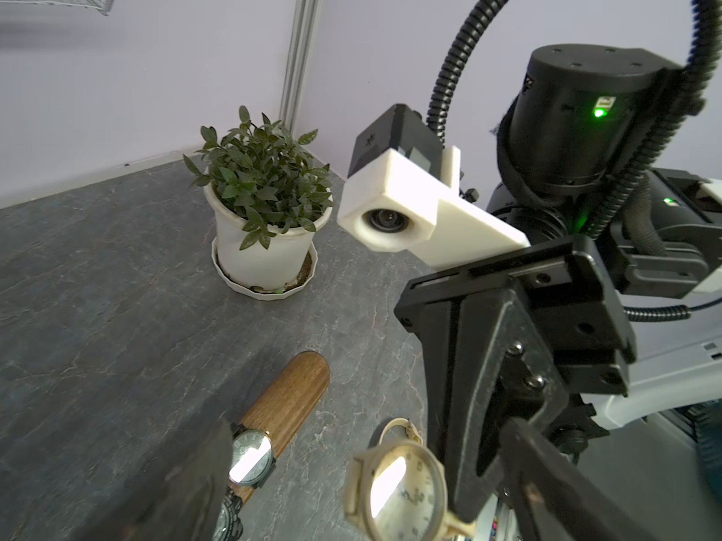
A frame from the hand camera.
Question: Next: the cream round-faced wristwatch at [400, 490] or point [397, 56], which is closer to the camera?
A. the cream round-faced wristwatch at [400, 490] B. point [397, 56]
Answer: A. the cream round-faced wristwatch at [400, 490]

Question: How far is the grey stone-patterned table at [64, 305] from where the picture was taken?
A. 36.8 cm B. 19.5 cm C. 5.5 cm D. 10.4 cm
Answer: A. 36.8 cm

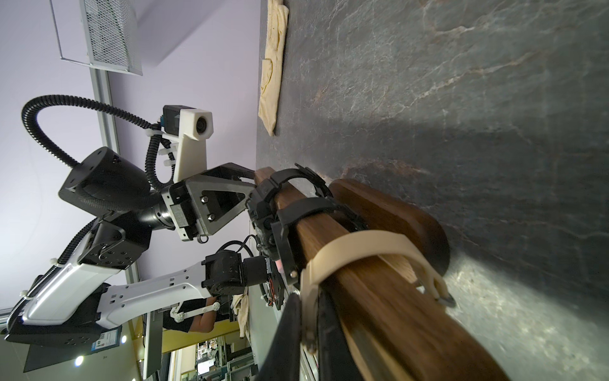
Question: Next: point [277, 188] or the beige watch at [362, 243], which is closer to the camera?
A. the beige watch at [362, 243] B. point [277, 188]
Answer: A. the beige watch at [362, 243]

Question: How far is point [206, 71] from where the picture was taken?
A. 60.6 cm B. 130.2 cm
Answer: A. 60.6 cm

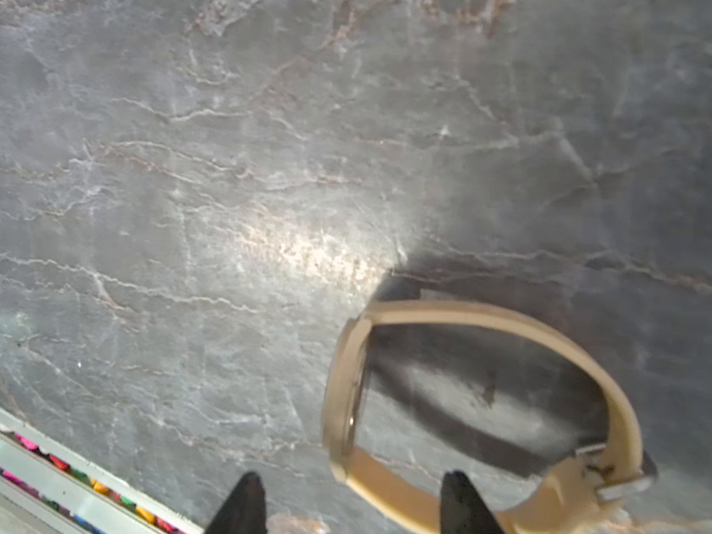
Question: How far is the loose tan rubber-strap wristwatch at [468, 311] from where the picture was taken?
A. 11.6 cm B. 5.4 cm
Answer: A. 11.6 cm

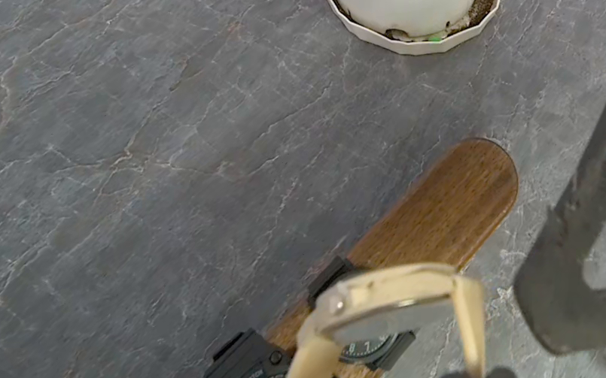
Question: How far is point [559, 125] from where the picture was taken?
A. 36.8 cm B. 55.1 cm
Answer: A. 36.8 cm

